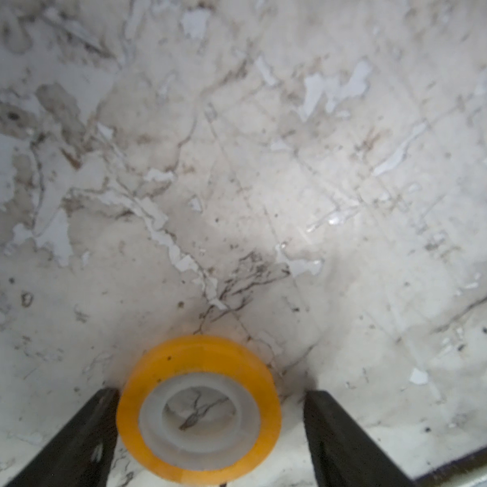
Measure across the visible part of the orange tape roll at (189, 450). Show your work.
True size ≈ 5.0 cm
Edge pixels: (119, 400), (281, 419)
Size in pixels = sqrt((281 - 119)^2 + (419 - 400)^2) = 163 px
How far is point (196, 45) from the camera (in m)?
0.066
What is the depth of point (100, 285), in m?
0.083
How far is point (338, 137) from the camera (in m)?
0.073
